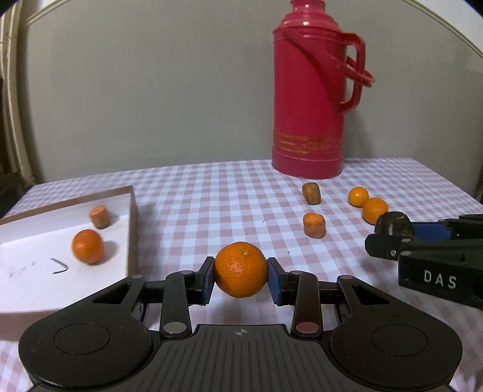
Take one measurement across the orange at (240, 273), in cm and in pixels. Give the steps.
Physical size ≈ 3.6 cm
Opposite edges: (240, 241), (240, 297)
Size in the image = 297 - 241 = 56 px
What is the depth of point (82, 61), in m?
0.37
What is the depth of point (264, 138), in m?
0.53
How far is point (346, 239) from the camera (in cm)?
25.7
